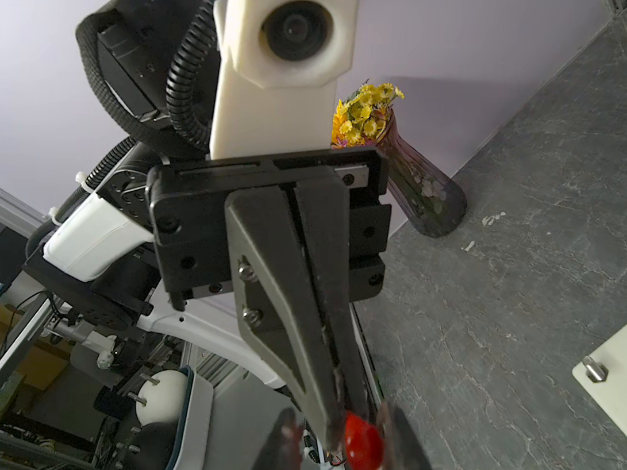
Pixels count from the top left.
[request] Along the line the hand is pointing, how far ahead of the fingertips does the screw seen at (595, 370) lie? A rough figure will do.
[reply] About 15 centimetres
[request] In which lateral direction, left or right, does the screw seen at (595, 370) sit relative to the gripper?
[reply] Right
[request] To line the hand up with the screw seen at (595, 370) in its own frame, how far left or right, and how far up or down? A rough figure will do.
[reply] Right by 19 centimetres, down by 14 centimetres
